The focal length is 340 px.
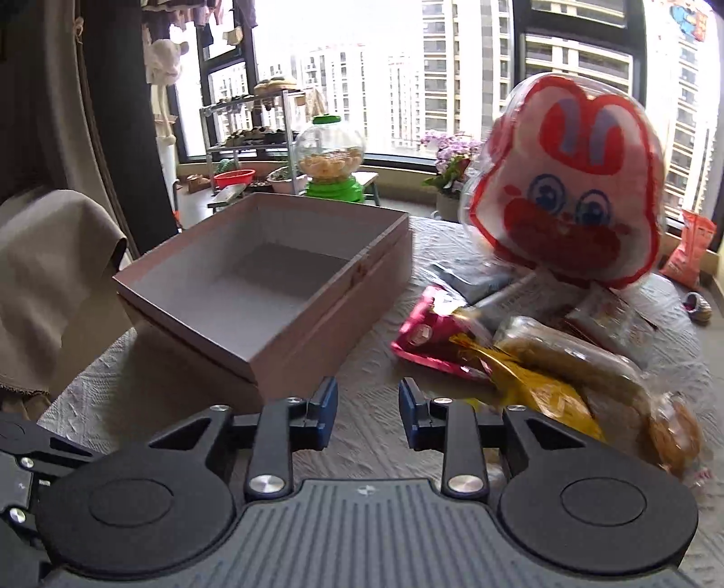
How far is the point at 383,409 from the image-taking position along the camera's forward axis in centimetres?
21.0

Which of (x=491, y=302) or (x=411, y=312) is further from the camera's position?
(x=411, y=312)

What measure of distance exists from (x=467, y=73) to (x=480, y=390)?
6.578ft

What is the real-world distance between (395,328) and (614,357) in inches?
6.66

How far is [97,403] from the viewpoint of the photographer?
0.684 feet

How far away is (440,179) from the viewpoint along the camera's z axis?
161.7 centimetres

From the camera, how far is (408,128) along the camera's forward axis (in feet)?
6.445

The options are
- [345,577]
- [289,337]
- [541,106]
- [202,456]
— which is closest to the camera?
[345,577]

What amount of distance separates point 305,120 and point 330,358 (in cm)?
224.9

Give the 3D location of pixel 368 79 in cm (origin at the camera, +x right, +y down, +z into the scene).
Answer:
(1.1, -149.8, 187.6)

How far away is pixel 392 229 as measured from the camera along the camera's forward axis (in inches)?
10.17

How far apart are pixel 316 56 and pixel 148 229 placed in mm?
1869

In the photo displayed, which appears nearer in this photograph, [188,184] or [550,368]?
[550,368]

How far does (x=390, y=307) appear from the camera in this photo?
0.952ft

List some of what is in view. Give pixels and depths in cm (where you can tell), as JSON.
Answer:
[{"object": "cloth-draped chair", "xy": [50, 280]}, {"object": "big rabbit-face bag", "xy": [570, 190], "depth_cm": 25.4}, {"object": "clear-wrapped brown bread roll", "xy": [584, 362]}, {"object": "red packet", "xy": [425, 335], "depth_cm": 24.4}, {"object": "orange packet", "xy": [689, 249]}, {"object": "yellow packet", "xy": [539, 389], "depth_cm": 16.4}]

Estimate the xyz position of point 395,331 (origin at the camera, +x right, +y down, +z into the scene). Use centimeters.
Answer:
(2.3, 2.0, 26.8)

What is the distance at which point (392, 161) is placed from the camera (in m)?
2.013

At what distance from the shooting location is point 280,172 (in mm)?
2244
